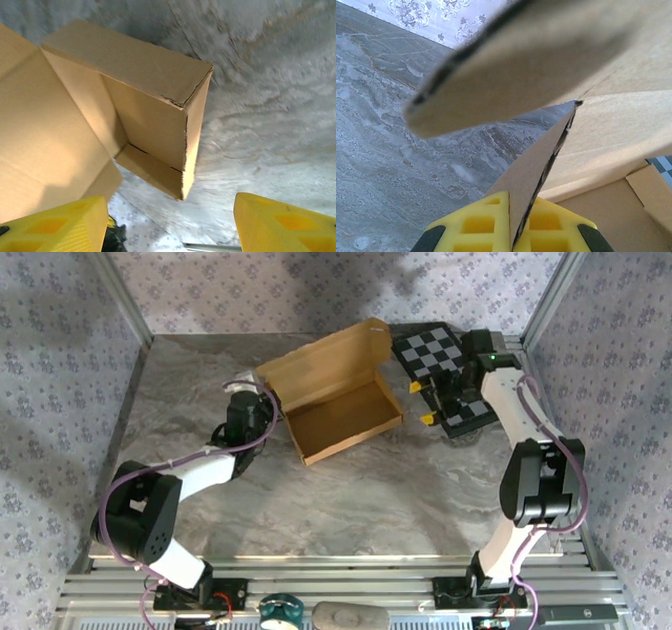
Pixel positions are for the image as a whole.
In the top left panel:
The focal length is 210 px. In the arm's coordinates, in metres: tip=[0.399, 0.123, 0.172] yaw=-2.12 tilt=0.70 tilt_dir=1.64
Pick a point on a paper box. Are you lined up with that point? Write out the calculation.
Paper box: pixel (148, 120)
Where the gripper would land if it went straight down: (267, 57)
Error right in the image ≈ -0.131 m
Error up in the image ≈ -0.132 m
Image right, in the arm's axes = (cos(yaw), sin(yaw)) = (cos(-2.12), sin(-2.12)) = (-0.522, -0.853)
Image up, in the arm's axes = (-sin(yaw), cos(yaw)) = (0.853, -0.522)
Move = error right · image right + error up · image up = -0.131 · (-0.522, -0.853) + (-0.132) · (0.853, -0.522) = (-0.044, 0.181) m
Goal = tip + move = (0.399, 0.123) + (-0.044, 0.181) = (0.355, 0.304) m
Distance to move = √((-0.044)² + 0.181²) = 0.186 m
Lined up (within 0.02 m)? 0.186 ≥ 0.02, so no
